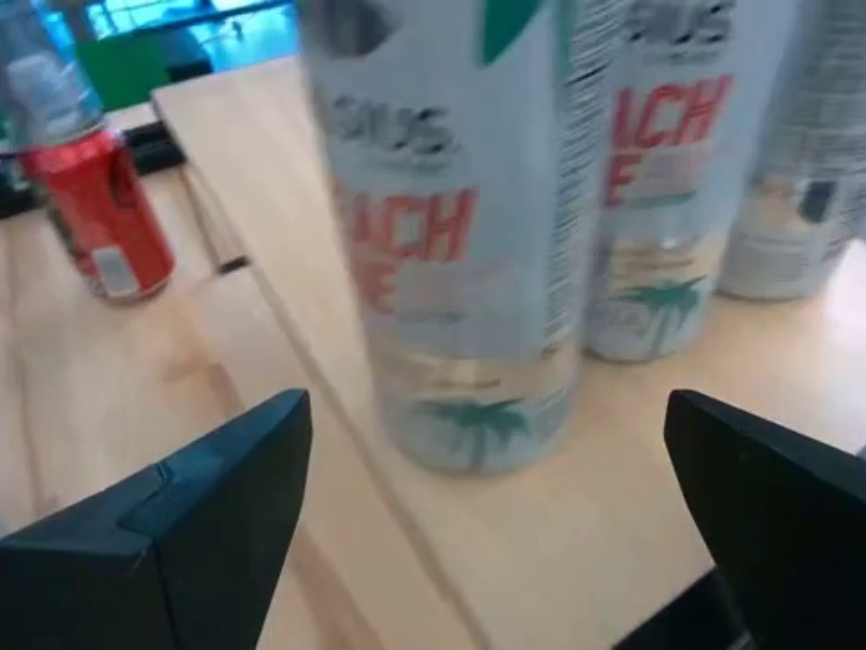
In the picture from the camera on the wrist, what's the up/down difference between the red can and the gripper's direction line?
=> In the gripper's frame, the red can sits relative to its pointing line, up or down, at 16 millimeters up.
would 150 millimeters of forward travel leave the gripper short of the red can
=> Yes
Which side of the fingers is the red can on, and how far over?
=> Laterally, the red can lies away from the gripper tips by 246 millimeters to the left.
